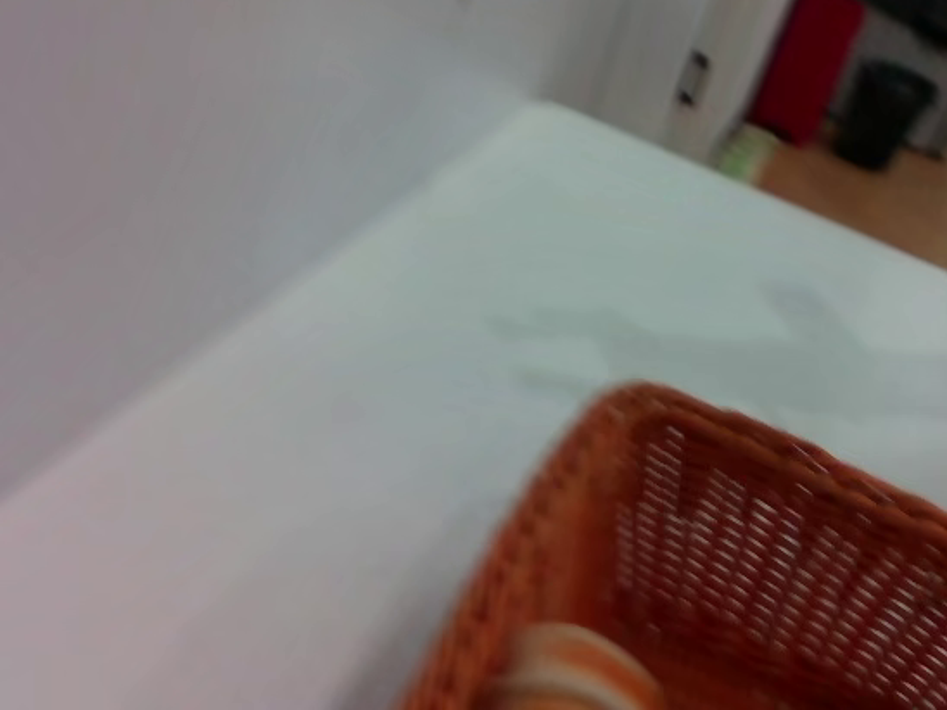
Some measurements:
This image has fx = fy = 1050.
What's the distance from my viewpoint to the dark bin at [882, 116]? About 267.9 centimeters.
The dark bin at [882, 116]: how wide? 17.7 centimeters
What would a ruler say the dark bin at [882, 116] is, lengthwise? I make the dark bin at [882, 116] about 26.3 centimeters.
